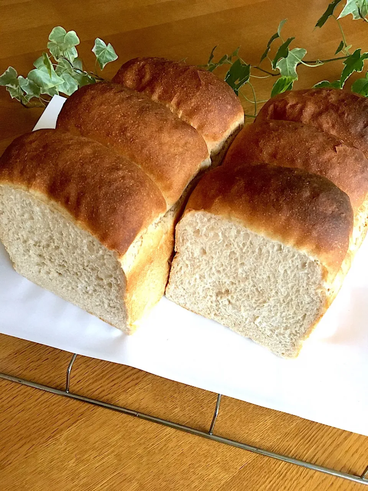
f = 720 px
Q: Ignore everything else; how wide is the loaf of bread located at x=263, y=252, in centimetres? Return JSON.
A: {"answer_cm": 12.9}
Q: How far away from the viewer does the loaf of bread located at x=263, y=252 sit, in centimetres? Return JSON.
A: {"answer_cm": 53.2}
